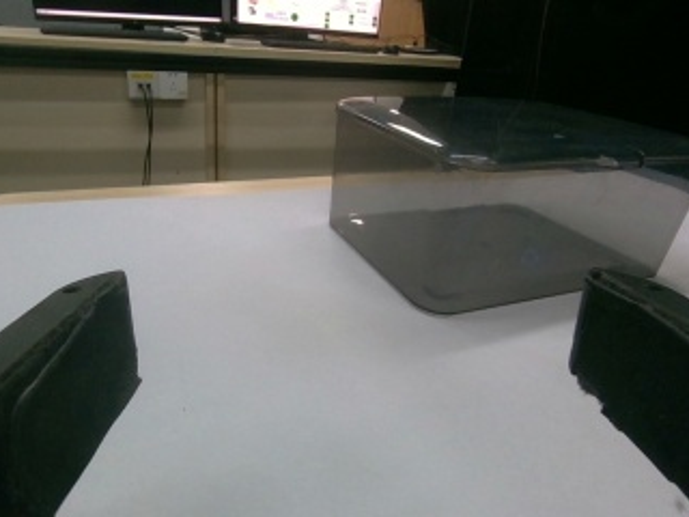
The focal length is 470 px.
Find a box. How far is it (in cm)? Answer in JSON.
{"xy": [500, 194], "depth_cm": 26.0}
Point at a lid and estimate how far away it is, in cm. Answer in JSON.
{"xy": [485, 134], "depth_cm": 29.1}
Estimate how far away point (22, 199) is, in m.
0.463
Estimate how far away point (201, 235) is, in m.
0.369
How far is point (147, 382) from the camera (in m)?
0.223
